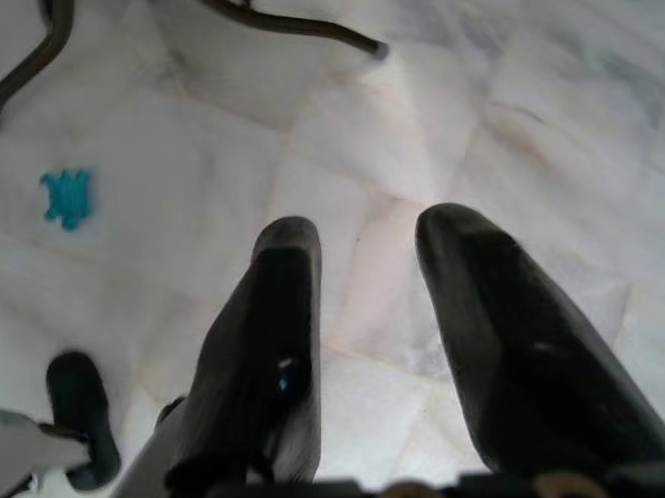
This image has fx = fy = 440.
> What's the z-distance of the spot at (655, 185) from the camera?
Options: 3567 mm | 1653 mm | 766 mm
766 mm
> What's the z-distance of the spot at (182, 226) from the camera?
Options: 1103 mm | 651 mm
651 mm
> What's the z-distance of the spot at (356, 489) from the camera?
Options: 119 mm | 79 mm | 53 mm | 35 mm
79 mm
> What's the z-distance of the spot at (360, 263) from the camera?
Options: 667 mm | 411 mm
667 mm
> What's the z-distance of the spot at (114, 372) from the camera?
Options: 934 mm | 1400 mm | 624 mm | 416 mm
624 mm
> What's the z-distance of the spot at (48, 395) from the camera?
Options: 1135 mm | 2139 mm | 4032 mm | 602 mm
602 mm
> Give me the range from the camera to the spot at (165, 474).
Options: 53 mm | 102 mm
102 mm
